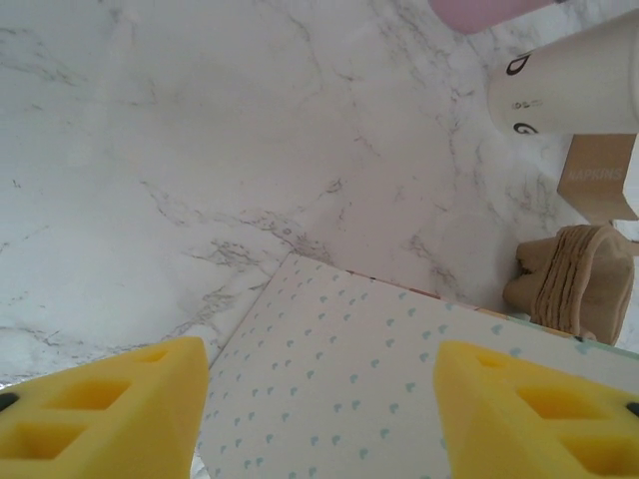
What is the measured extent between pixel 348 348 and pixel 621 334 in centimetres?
56.2

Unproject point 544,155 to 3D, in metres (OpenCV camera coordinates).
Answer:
(0.227, -0.083, 0.385)

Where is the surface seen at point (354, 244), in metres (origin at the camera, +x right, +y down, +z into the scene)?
(0.026, 0.004, 0.270)

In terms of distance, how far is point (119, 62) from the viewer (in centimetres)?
18.3

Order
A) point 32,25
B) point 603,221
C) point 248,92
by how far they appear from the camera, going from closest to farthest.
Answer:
point 32,25 < point 248,92 < point 603,221

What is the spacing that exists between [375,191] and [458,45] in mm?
141

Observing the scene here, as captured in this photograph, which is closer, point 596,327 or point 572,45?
point 572,45

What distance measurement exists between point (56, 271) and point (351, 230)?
0.559ft

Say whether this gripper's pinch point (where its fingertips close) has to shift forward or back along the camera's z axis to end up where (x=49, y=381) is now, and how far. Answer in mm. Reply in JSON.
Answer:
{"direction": "back", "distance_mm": 26}

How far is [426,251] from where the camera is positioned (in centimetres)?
30.9

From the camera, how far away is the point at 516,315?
15.00 inches

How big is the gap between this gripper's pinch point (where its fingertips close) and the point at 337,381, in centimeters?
6.8

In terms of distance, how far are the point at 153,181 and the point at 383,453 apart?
0.527 feet

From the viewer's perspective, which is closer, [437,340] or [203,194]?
[437,340]

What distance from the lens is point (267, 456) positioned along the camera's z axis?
15.8cm

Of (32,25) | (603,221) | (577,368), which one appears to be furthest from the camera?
(603,221)

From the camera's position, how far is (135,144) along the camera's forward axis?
0.624ft

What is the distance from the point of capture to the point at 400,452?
0.120 m

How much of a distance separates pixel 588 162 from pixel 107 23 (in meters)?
0.427

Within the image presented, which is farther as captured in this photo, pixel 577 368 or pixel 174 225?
pixel 174 225

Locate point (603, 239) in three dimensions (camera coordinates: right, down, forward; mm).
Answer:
(237, 1, 319)

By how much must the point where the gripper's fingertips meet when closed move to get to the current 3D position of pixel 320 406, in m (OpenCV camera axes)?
(0.000, 0.037, 0.060)

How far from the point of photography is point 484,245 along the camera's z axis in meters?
0.348

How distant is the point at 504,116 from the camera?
32.3cm

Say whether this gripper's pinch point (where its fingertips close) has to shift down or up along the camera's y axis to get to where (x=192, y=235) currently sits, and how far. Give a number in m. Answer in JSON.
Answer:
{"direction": "up", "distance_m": 0.032}

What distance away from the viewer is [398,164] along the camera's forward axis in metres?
0.283

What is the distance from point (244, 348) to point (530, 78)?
0.284 metres
